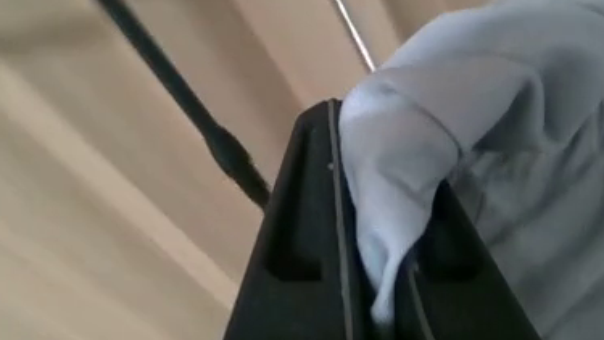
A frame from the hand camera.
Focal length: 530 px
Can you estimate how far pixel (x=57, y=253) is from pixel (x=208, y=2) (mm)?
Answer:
567
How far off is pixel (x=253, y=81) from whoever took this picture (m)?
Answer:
0.744
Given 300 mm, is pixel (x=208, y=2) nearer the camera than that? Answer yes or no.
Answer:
No
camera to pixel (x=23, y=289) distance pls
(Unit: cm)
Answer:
104.1
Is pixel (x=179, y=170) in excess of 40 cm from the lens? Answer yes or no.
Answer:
Yes
